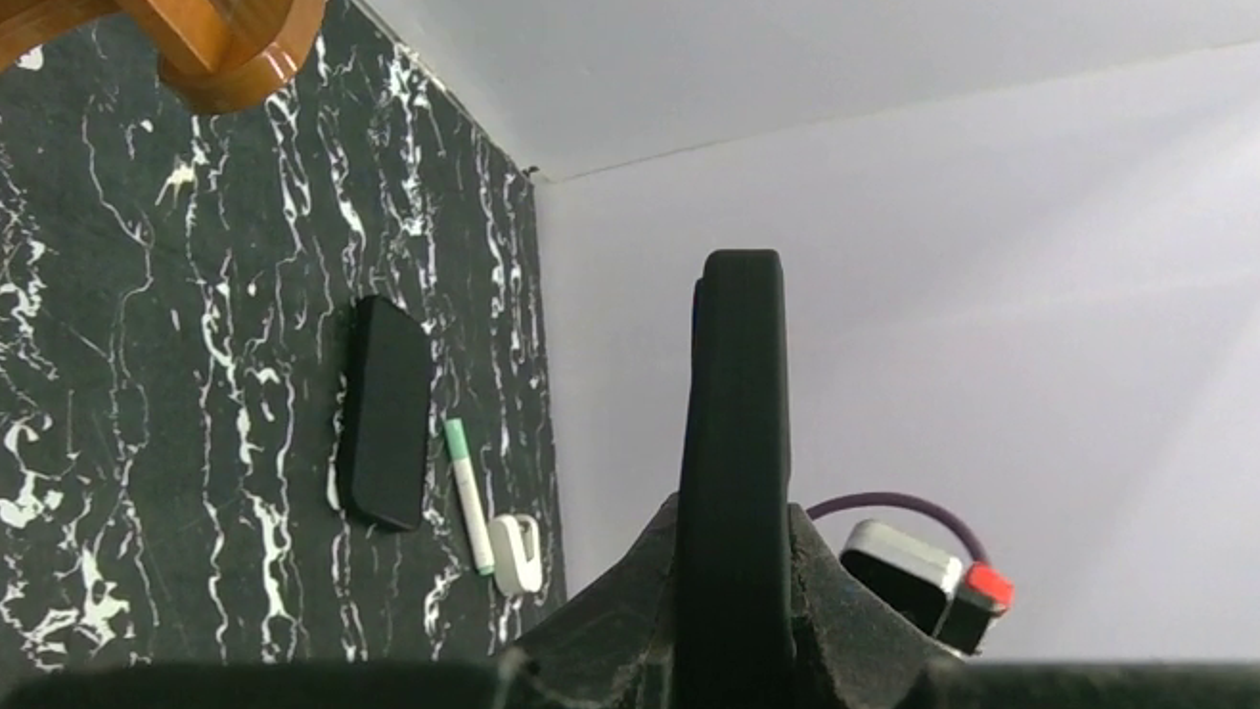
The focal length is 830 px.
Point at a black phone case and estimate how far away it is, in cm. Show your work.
Location: (391, 363)
Endpoints: (377, 524), (393, 304)
Apparent size = sqrt((393 - 377)**2 + (524 - 304)**2) = 221 px
Real size ~ 15.1 cm
Distance = focal length * real size / apparent size = 830 * 15.1 / 221 = 56.7 cm
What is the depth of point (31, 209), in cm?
33.3
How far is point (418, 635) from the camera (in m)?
0.55
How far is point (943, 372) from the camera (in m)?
0.82
